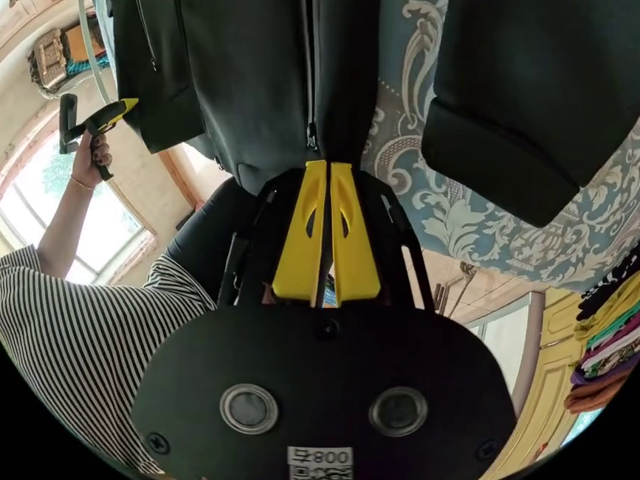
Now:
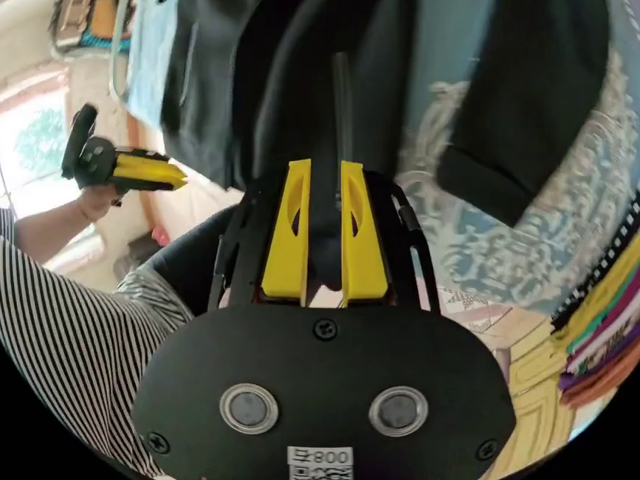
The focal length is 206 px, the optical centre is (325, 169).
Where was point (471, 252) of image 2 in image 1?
[492, 232]
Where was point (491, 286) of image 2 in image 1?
[516, 266]
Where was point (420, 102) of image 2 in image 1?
[393, 36]
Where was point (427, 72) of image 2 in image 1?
out of view
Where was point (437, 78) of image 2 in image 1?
out of view
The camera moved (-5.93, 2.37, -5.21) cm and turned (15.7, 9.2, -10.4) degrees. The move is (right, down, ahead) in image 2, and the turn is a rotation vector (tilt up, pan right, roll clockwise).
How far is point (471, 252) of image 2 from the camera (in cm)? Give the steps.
Same point in image 1: (492, 232)
Lens distortion: too large to triangulate
Estimated depth ≈ 19.4 cm
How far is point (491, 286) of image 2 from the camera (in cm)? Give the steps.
Same point in image 1: (516, 266)
Lens distortion: too large to triangulate
Estimated depth ≈ 18.7 cm
